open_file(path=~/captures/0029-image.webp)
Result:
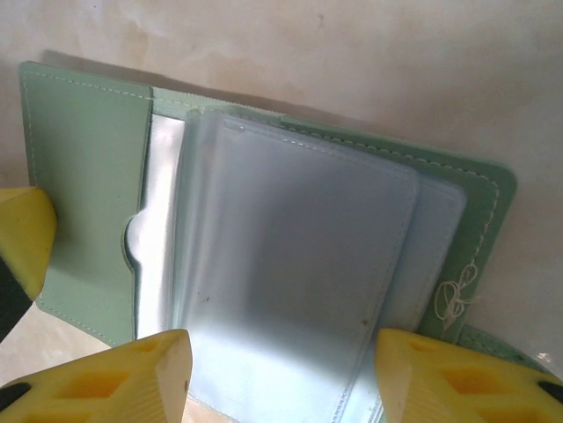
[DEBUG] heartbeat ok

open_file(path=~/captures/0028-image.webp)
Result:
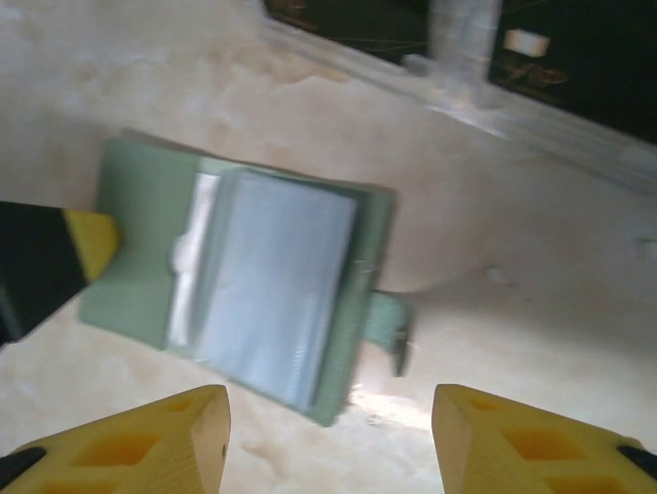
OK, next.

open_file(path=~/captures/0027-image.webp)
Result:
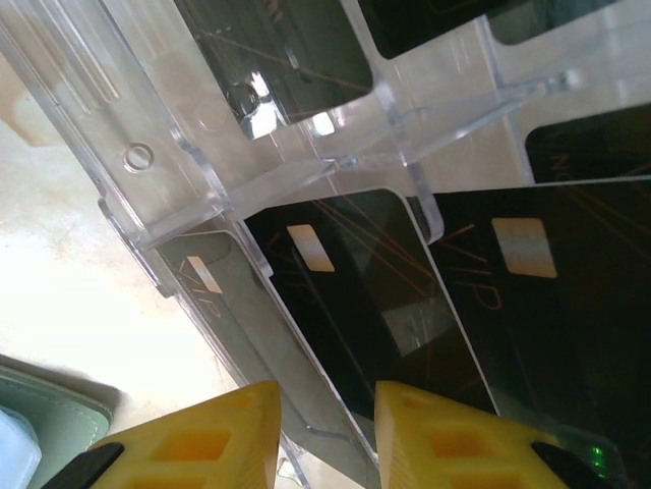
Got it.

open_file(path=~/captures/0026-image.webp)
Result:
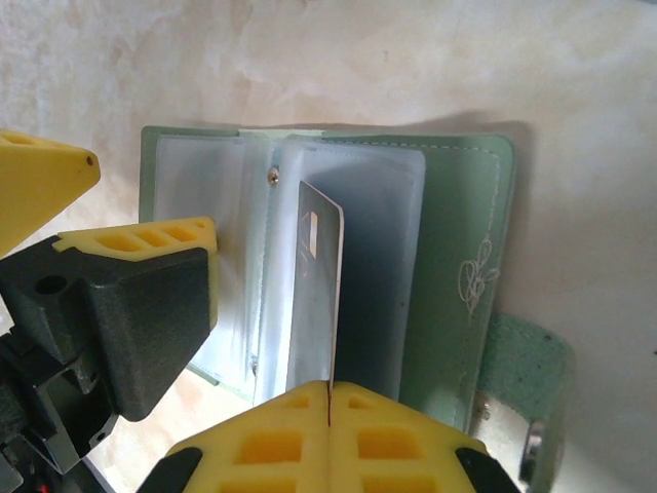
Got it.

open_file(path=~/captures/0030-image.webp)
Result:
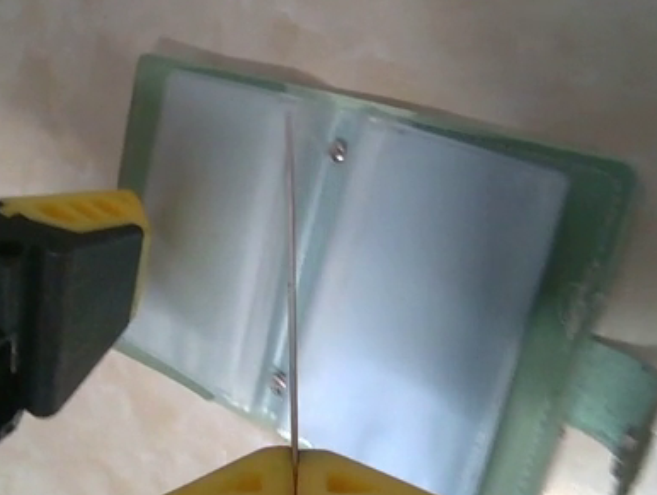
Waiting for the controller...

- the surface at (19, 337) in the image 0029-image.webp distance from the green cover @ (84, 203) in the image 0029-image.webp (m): 0.103
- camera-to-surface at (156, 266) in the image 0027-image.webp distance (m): 0.118
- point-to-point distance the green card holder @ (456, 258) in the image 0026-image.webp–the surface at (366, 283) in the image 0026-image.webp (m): 0.026
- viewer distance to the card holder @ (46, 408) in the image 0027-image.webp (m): 0.121
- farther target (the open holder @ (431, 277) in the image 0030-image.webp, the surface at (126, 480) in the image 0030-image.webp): surface at (126, 480) in the image 0030-image.webp
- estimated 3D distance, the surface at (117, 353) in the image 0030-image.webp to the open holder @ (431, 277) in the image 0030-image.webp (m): 0.130
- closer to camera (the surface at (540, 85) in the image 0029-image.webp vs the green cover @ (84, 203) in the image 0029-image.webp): surface at (540, 85) in the image 0029-image.webp
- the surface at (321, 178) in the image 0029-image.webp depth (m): 0.091
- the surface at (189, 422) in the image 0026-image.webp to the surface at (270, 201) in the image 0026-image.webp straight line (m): 0.122
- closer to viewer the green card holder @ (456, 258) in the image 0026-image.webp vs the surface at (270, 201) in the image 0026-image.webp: green card holder @ (456, 258) in the image 0026-image.webp
